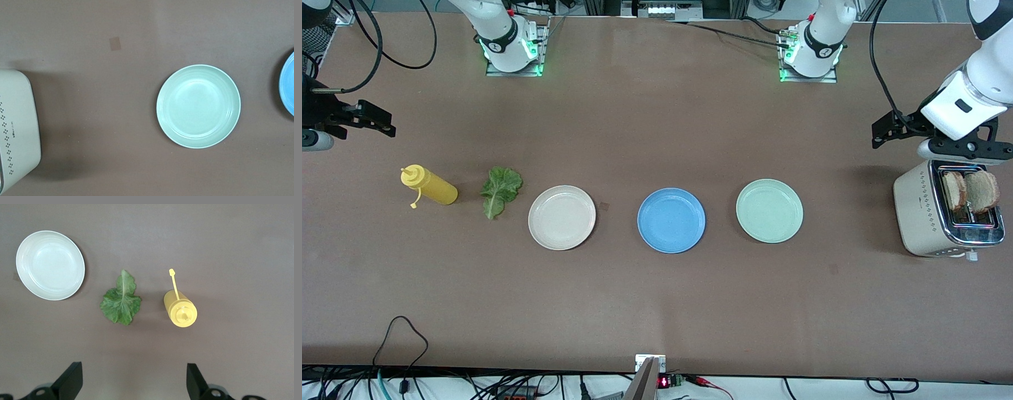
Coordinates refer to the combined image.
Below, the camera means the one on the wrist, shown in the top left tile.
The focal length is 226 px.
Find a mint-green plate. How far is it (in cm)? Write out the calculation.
Position in the image: (198, 106)
Opposite edges: (156, 106), (240, 106)
Size in the image = 240 − 156 = 84 px
Real size ≈ 20.1 cm
Distance from the camera = focal length × real size ÷ size in the image = 226 × 20.1 ÷ 84 = 54.1 cm
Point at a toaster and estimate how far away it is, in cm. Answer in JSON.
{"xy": [5, 127], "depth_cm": 41.4}
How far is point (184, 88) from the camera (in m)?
0.540
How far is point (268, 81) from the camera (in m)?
0.544
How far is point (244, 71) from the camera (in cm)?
54.1
